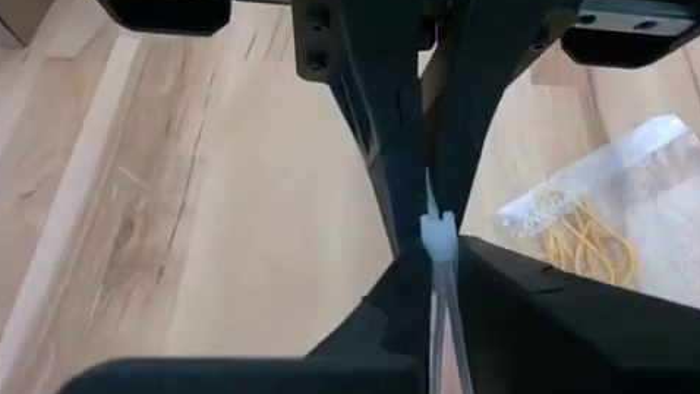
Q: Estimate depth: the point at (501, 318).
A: It's about 7.0 centimetres away.
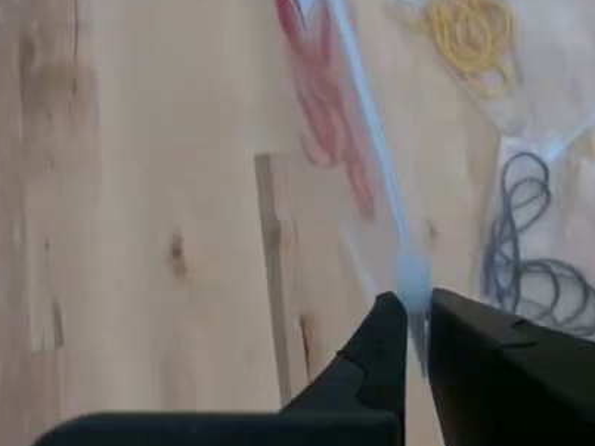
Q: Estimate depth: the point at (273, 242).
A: It's about 28.8 centimetres away.
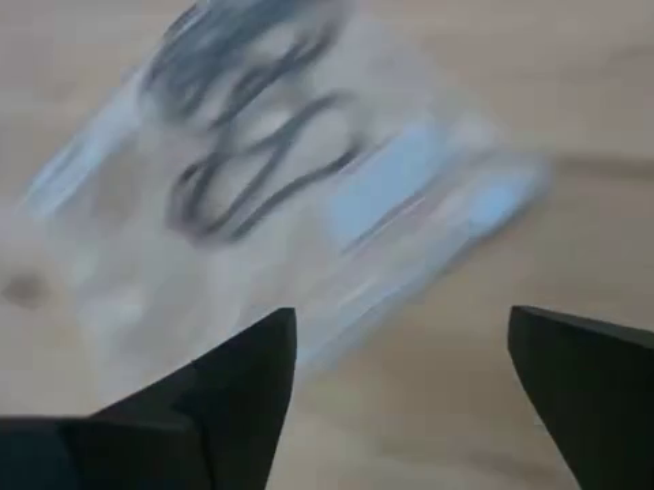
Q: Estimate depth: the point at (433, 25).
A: It's about 14.1 centimetres away.
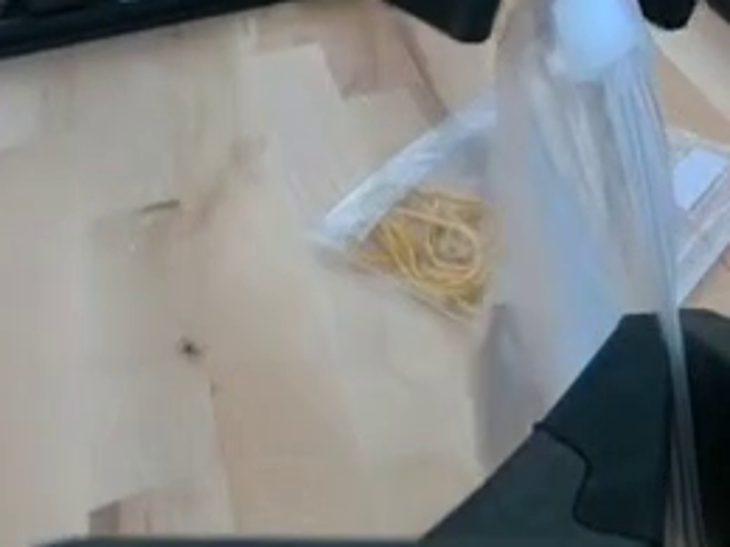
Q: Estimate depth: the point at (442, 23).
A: It's about 13.8 centimetres away.
